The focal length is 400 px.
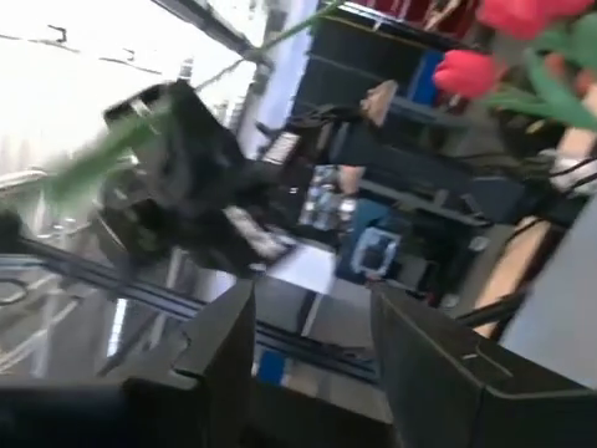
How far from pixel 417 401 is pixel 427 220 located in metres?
2.981

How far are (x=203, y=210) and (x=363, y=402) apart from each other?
366.4cm

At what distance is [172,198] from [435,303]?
291.6 centimetres

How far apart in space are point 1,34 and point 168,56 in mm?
1567

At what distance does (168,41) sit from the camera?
3.432 meters

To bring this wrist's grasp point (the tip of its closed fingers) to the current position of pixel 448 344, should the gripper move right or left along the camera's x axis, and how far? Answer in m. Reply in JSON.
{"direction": "right", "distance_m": 0.021}

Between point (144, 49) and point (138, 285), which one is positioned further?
point (144, 49)

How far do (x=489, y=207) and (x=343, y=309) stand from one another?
4.287 m

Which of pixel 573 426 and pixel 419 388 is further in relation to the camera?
pixel 419 388

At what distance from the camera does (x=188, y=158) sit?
0.242 meters

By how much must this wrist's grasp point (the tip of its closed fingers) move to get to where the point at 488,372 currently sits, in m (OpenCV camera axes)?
(0.024, 0.003, -0.047)

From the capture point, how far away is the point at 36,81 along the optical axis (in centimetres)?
248.7

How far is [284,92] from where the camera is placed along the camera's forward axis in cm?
472.7

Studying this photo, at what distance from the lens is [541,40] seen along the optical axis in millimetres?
298

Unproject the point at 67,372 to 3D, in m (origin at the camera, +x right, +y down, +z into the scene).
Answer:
(-2.045, 1.317, 3.428)

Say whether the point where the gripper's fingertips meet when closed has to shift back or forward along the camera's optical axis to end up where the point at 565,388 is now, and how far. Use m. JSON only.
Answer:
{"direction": "back", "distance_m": 0.051}

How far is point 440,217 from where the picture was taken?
290.3 centimetres

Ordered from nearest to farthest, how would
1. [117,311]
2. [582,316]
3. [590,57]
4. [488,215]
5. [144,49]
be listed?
[590,57] < [582,316] < [488,215] < [144,49] < [117,311]

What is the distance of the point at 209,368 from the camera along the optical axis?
60 mm

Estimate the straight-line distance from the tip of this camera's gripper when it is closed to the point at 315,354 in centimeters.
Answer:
61.0

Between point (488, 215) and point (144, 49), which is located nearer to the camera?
point (488, 215)

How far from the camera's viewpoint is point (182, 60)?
368.8 centimetres

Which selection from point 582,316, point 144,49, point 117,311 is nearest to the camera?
point 582,316

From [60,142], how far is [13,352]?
156.3cm

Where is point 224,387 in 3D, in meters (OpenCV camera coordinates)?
(-0.013, 0.028, 0.068)

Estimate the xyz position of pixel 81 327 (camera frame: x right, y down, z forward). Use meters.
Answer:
(-1.936, 0.925, 3.465)

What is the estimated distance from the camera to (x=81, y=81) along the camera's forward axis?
287.0 centimetres
